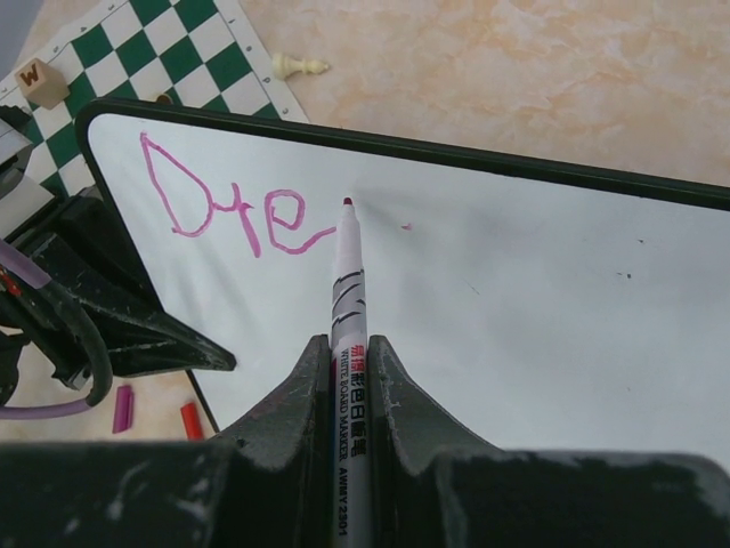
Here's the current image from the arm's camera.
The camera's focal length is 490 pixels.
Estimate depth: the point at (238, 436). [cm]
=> 7.0 cm.
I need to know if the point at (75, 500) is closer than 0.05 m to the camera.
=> Yes.
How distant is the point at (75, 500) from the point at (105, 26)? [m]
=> 0.587 m.
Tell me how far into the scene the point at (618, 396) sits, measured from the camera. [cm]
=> 22.2 cm.
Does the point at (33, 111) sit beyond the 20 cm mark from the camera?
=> Yes.
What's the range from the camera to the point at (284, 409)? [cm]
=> 8.7 cm.
